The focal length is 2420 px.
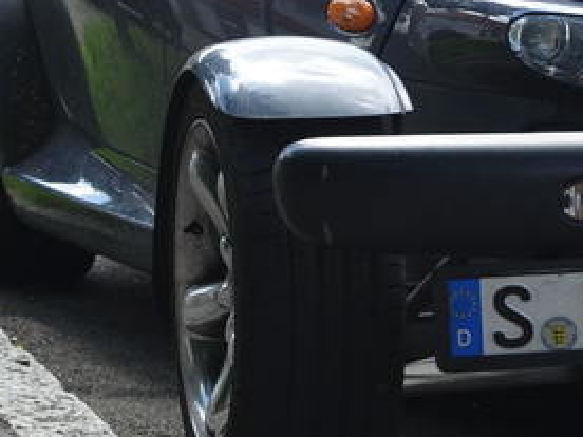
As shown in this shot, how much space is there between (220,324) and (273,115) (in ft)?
1.89

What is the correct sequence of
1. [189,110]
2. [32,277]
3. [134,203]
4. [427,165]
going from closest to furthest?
[427,165] → [189,110] → [134,203] → [32,277]

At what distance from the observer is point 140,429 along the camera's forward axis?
16.8 feet

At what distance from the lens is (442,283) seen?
3947mm

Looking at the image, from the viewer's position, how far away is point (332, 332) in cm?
403

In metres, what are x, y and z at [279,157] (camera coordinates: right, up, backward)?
(-0.02, 0.10, -3.84)

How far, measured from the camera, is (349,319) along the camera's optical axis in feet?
13.2

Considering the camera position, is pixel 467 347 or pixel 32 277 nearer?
pixel 467 347

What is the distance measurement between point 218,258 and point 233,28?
62 centimetres

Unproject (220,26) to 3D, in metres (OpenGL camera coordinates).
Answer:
(-0.15, 0.40, -5.00)

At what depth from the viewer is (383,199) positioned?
3.72m

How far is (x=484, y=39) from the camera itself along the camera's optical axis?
420cm

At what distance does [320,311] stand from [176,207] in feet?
2.31

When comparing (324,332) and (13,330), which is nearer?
(324,332)

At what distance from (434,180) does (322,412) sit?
566 mm

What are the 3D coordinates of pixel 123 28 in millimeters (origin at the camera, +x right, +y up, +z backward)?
(-396, 448, -5720)

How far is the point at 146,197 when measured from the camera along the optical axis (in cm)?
562

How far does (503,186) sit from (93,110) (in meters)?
2.56

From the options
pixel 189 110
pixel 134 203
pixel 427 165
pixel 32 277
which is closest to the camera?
pixel 427 165

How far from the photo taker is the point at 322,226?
375 centimetres

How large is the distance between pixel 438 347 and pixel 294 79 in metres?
0.52

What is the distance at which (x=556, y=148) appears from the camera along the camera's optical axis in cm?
377

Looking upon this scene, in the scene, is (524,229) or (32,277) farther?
(32,277)
